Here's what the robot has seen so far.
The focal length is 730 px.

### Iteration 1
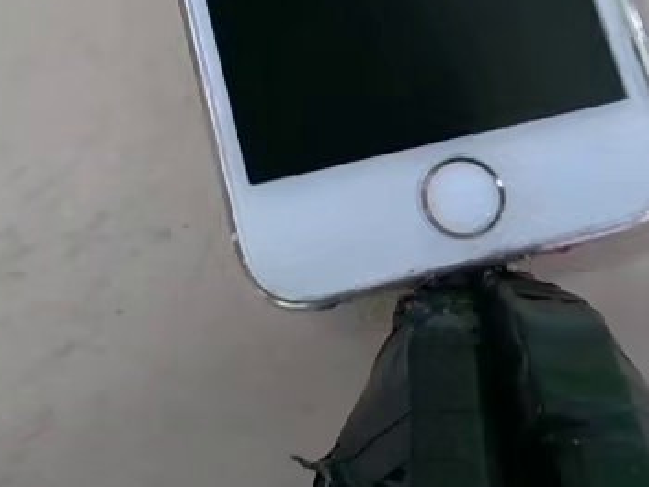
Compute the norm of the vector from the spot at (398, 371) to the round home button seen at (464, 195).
3.2 cm
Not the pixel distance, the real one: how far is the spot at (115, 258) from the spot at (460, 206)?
5.1 cm
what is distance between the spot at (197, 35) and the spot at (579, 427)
7.1 cm
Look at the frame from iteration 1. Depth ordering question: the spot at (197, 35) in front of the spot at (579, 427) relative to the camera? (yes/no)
No
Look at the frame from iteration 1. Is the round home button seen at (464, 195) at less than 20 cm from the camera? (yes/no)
Yes

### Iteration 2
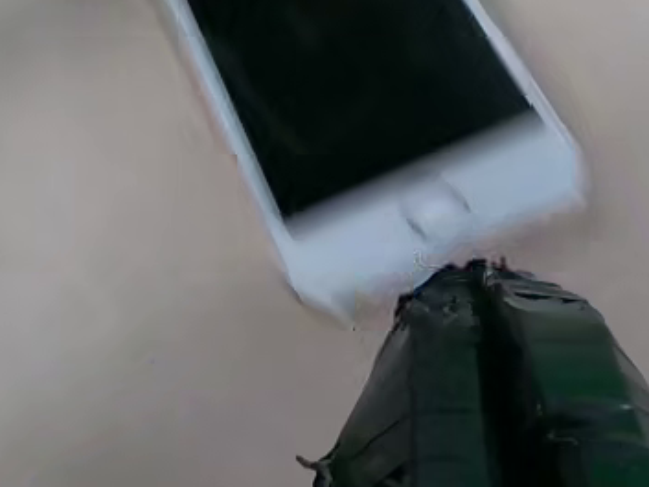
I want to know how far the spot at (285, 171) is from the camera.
13.5 cm
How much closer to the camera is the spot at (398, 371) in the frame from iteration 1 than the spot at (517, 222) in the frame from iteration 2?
5.8 cm
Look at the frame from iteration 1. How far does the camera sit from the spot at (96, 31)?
11.3 cm
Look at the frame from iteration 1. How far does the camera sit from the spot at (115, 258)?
11.0 cm
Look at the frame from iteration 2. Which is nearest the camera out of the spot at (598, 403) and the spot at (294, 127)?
The spot at (598, 403)
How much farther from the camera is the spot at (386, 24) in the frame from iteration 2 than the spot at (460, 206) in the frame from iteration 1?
4.9 cm
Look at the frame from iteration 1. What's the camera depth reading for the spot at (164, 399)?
10.5 cm
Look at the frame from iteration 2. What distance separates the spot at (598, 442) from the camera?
5.8 cm
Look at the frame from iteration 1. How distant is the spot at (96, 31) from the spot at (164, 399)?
5.6 cm
